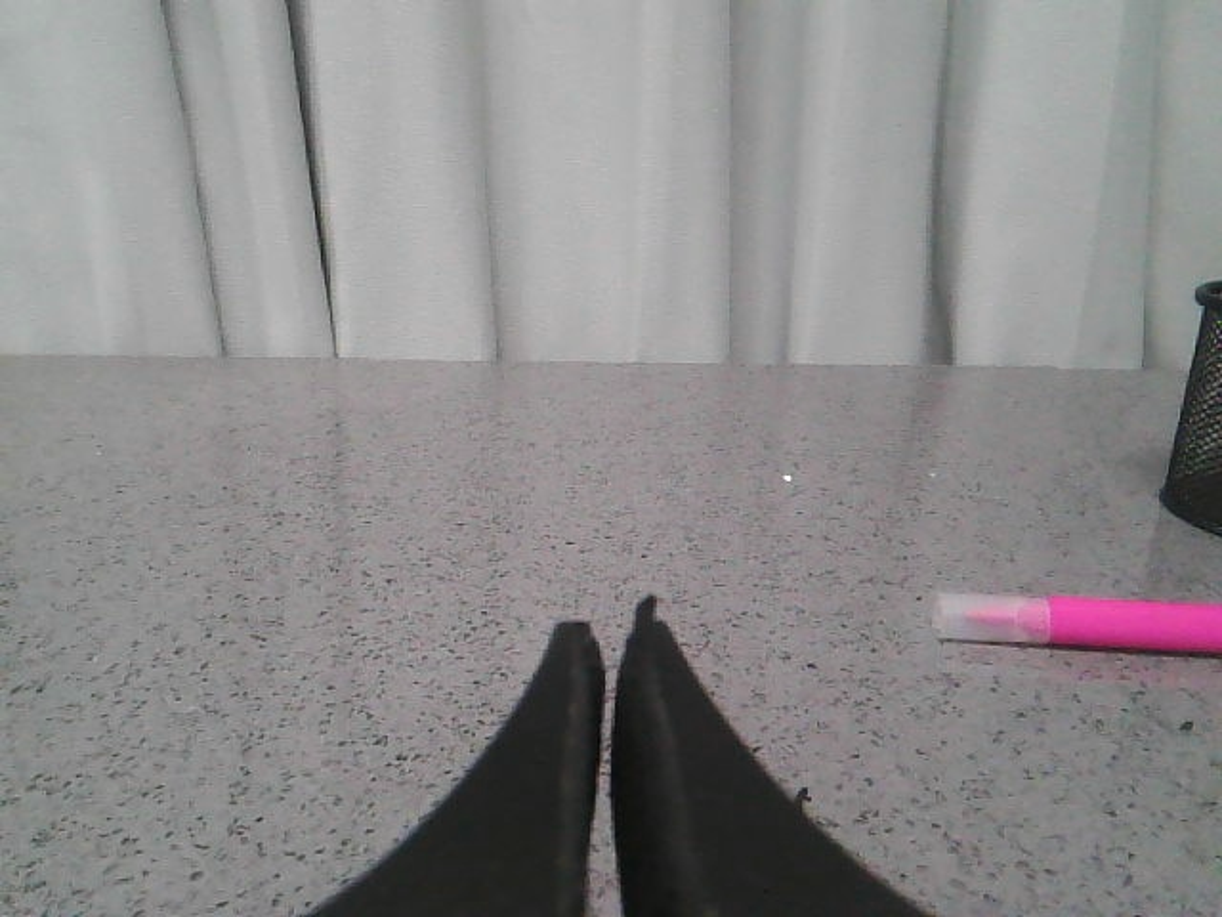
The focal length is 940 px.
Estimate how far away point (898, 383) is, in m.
0.61
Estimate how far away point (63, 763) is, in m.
0.26
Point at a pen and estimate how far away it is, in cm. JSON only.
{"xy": [1081, 619], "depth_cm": 31.4}
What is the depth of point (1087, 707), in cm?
28.8
